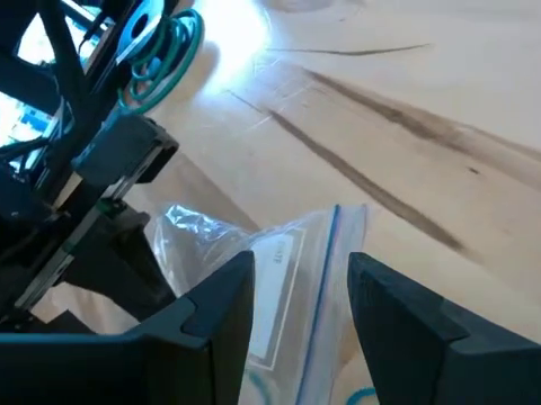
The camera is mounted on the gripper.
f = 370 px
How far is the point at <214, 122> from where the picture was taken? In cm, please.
Maybe 25.3 cm.
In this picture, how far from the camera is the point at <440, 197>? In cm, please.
Depth: 13.7 cm.
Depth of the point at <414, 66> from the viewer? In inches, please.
It's about 6.5 in away.
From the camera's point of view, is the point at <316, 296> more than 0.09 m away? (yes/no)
Yes.
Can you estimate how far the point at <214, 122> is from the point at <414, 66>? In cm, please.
Just about 13.6 cm.
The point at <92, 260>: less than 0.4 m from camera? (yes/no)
Yes.
